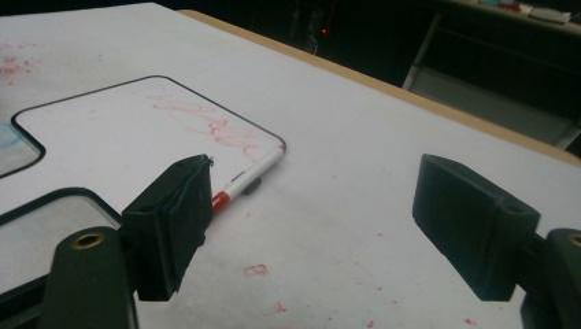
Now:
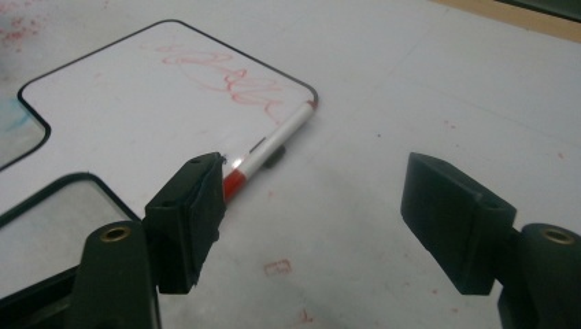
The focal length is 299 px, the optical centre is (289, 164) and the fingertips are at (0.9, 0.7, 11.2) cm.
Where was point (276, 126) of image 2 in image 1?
[253, 164]
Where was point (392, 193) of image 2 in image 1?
[347, 218]
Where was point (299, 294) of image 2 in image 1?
[274, 290]
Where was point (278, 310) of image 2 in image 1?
[257, 303]
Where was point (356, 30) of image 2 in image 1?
[315, 102]
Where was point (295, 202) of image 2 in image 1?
[269, 221]
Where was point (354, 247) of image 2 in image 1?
[318, 256]
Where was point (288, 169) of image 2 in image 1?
[263, 197]
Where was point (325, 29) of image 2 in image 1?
[291, 98]
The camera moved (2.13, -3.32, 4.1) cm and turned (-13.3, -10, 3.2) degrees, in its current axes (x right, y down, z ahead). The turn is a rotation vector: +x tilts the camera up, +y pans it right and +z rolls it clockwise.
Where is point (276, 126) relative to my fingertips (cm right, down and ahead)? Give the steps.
In image 1: (253, 164)
Lens distortion: small
With the camera's turn undone = (253, 164) rotated by (13.3, 10, -3.2) degrees = (303, 94)
Shift in y = 94 - 126 = -32 px
Pixels from centre = 94 - 164 = -70 px
Depth = (focal length × move down - pixels from centre × move ahead) / shift = (299 × (-3.32) - (-70) × 4.1) / (-32) = (-992.68 - (-287)) / (-32) = -705.68 / (-32) = 22.1 cm
Right of the camera = (x - centre x) × depth / focal length = (276 - 289) × 22.1 / 299 = -1.0 cm
Down from the camera = (y - centre y) × depth / focal length = (126 - 164) × 22.1 / 299 = -2.8 cm
From the fingertips = (right, down, depth) - fingertips = (-1.0, -2.8, 22.1) - (0.9, 0.7, 11.2) = (-1.9, -3.5, 10.9) cm
Between the fingers? no
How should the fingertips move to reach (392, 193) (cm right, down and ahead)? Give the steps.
In image 1: (347, 218)
Lens distortion: small
With the camera's turn undone = (347, 218) rotated by (13.3, 10, -3.2) degrees = (404, 144)
Shift in y = 144 - 193 = -49 px
Pixels from centre = 144 - 164 = -20 px
Depth = (focal length × move down - pixels from centre × move ahead) / shift = (299 × (-3.32) - (-20) × 4.1) / (-49) = (-992.68 - (-82)) / (-49) = -910.68 / (-49) = 18.6 cm
Right of the camera = (x - centre x) × depth / focal length = (392 - 289) × 18.6 / 299 = 6.4 cm
Down from the camera = (y - centre y) × depth / focal length = (193 - 164) × 18.6 / 299 = 1.8 cm
From the fingertips = (right, down, depth) - fingertips = (6.4, 1.8, 18.6) - (0.9, 0.7, 11.2) = (5.5, 1.1, 7.4) cm
Between the fingers? no
